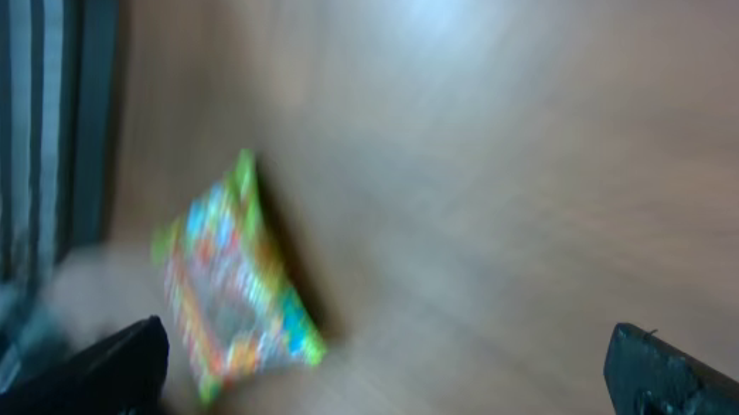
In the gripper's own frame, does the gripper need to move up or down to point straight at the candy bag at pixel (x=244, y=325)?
down
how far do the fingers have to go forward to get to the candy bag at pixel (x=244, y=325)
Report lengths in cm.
17.0 cm
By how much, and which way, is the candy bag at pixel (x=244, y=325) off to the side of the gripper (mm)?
99 mm to the left
